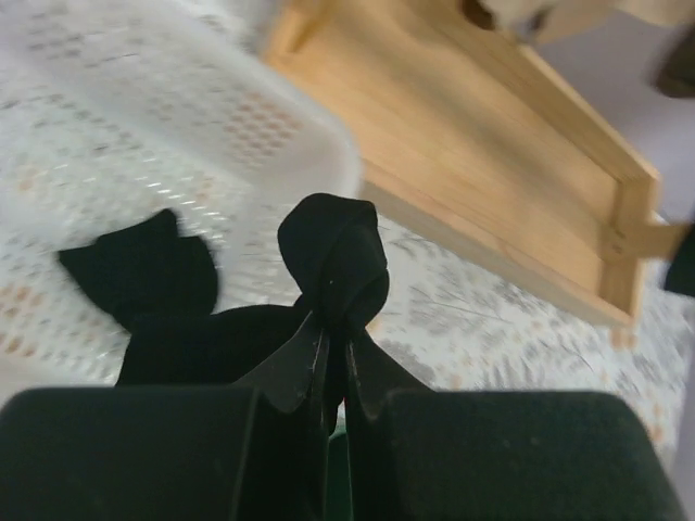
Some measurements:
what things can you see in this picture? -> there's a white plastic basket, a wooden tray, some black fabric, a floral-patterned cloth and the dark gripper jaws.
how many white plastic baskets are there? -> there is one white plastic basket.
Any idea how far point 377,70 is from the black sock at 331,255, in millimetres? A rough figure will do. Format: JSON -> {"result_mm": 353}
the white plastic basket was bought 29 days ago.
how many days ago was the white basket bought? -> the white basket was bought 29 days ago.
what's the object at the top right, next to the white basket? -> it's a shallow light wooden tray or box.
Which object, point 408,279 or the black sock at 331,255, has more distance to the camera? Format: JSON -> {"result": "point 408,279"}
